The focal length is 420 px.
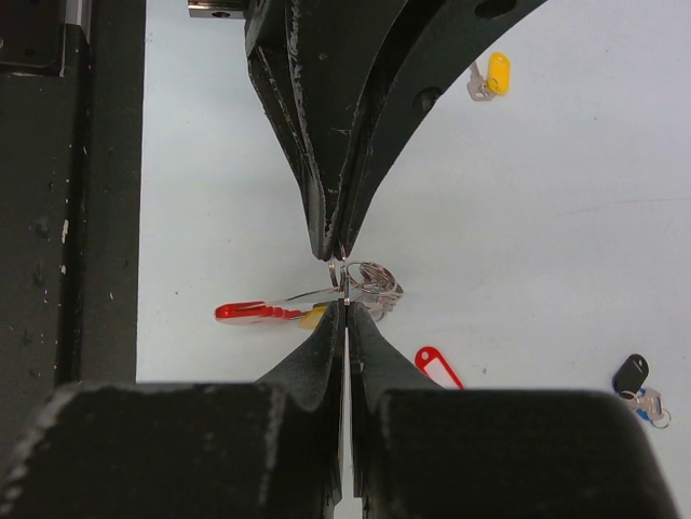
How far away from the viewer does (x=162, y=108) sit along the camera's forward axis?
30.2 centimetres

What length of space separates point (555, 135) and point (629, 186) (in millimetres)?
96

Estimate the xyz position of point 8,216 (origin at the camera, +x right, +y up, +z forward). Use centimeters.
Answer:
(-21.1, 2.8, 25.7)

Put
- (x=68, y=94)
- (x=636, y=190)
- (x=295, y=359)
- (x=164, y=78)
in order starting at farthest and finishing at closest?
(x=636, y=190), (x=164, y=78), (x=68, y=94), (x=295, y=359)

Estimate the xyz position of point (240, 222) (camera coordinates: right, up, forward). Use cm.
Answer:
(-7.8, 2.8, 30.0)

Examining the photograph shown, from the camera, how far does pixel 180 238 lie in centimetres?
28.6

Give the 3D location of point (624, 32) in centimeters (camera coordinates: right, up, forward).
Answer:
(31.0, 25.8, 47.2)

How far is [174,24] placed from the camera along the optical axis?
318 mm

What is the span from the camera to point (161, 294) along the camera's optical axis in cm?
27.5

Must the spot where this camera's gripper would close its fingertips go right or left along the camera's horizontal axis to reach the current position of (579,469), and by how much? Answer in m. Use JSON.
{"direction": "right", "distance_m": 0.018}

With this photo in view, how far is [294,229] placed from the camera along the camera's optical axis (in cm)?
31.0

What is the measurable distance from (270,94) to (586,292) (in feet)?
1.115

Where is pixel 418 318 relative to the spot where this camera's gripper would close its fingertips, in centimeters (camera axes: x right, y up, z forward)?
(5.3, -2.6, 17.4)

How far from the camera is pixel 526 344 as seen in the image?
34.6 centimetres

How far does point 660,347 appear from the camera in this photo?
38.7 centimetres

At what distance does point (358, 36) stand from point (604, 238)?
1.277 feet

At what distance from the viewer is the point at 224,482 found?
3.0 centimetres

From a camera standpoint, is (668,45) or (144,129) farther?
(668,45)

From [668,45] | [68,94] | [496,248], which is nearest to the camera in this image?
[68,94]

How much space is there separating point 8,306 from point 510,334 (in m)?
0.349

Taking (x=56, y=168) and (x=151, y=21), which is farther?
(x=151, y=21)

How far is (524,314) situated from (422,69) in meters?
0.294

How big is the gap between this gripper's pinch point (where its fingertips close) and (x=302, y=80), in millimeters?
79

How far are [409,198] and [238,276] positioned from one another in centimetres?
15.0

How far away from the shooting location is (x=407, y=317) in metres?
0.322

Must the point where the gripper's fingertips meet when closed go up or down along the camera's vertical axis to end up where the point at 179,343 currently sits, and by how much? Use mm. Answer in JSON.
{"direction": "down", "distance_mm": 36}

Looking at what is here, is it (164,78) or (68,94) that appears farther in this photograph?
(164,78)
